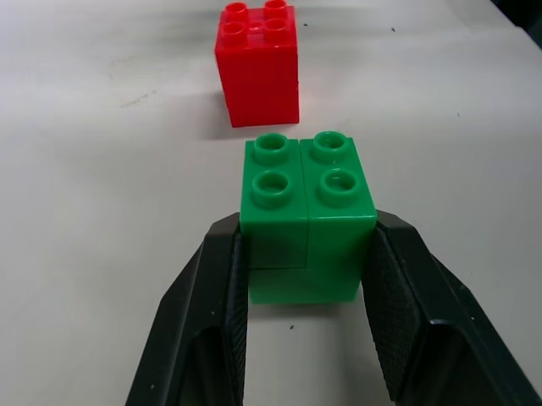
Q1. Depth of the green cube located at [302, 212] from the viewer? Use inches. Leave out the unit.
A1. 3.1

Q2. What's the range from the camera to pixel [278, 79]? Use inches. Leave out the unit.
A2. 5.2

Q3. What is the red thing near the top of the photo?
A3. It is a block made of toy bricks, with round studs on top.

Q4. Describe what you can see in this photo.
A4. A black two-fingered gripper has a green block made of toy bricks between its fingers. A red block with studs on top stands beyond it on a pale, slightly marked surface. A dark object is partly visible in the top right corner.

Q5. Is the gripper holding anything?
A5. Yes, it is holding a green block made of toy bricks between its two fingers.

